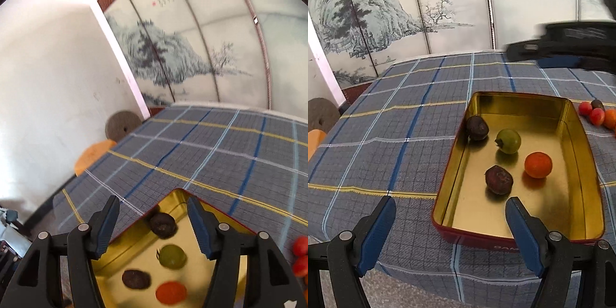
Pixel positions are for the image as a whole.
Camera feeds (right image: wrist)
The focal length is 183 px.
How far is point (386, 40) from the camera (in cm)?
111.6
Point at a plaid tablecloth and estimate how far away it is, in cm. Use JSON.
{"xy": [395, 133], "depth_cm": 34.1}
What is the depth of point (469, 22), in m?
0.85
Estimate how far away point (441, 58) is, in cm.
61.2
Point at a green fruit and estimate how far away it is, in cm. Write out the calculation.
Location: (508, 141)
Edges: (496, 136), (520, 146)
Size in the image = sqrt((520 - 496)^2 + (146 - 136)^2) = 26 px
Physical size ≈ 3.6 cm
Depth = focal length * physical size / size in the image = 183 * 3.6 / 26 = 25.3 cm
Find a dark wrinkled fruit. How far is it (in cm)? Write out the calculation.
Location: (477, 128)
Edges: (471, 116), (482, 140)
Size in the image = sqrt((482 - 471)^2 + (140 - 116)^2) = 26 px
Physical size ≈ 4.0 cm
Depth = focal length * physical size / size in the image = 183 * 4.0 / 26 = 28.2 cm
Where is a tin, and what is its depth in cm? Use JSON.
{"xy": [580, 139], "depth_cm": 21.4}
